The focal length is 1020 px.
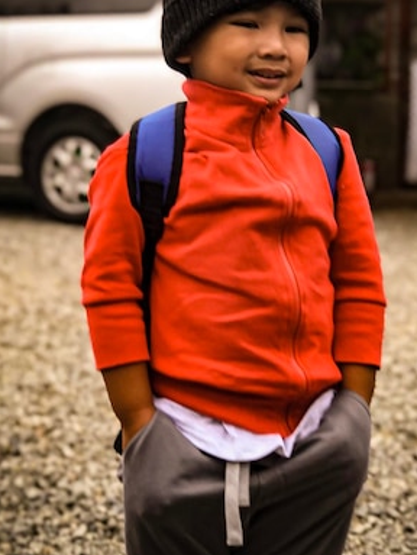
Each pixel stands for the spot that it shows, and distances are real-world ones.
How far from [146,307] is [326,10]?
941 cm

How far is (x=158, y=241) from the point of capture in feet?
5.29

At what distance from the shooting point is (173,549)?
1584mm

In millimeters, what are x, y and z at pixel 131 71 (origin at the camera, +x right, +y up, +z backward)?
(-537, 1423, -7039)

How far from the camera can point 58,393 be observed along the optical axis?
13.3 feet

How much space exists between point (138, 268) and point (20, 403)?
247cm

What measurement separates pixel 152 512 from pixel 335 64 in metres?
9.22

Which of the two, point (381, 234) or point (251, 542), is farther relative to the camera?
point (381, 234)

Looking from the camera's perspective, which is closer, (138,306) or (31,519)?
(138,306)

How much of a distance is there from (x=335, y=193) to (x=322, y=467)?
45cm

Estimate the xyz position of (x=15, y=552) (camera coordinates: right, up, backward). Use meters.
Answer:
(-0.52, -0.74, -2.81)

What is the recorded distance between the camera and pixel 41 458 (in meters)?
3.43

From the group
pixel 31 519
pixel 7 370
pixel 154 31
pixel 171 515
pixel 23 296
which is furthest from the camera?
pixel 154 31

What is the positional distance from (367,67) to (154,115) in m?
8.90

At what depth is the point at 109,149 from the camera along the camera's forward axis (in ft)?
5.32

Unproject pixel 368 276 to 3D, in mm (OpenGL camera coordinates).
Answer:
(271, 2, -1729)

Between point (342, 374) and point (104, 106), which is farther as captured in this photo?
point (104, 106)

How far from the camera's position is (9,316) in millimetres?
5119

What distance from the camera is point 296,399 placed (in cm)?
162

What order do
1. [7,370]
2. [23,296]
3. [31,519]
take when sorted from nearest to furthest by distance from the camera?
[31,519], [7,370], [23,296]

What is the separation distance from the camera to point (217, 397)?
160 cm

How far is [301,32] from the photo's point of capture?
1640 mm

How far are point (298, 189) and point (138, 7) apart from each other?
5764mm
